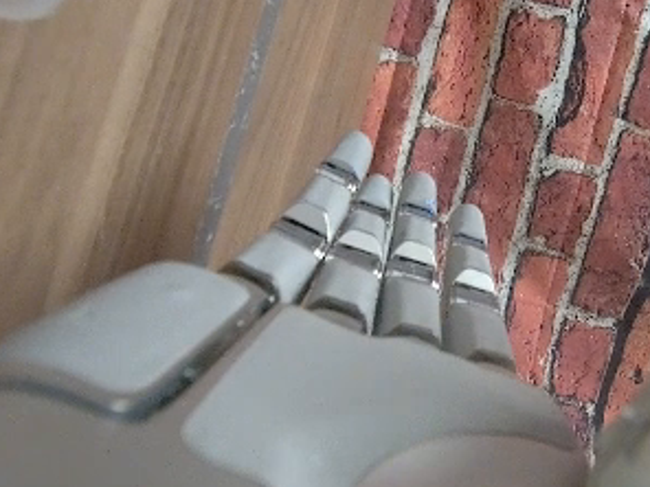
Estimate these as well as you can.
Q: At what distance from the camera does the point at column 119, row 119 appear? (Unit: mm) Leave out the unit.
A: 178
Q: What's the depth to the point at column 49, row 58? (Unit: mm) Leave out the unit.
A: 147
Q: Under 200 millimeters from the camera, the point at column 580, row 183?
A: No.
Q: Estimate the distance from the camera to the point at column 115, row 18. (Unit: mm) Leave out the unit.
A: 163
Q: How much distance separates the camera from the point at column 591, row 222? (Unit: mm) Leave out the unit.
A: 461
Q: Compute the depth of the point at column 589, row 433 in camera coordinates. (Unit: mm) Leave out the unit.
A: 501
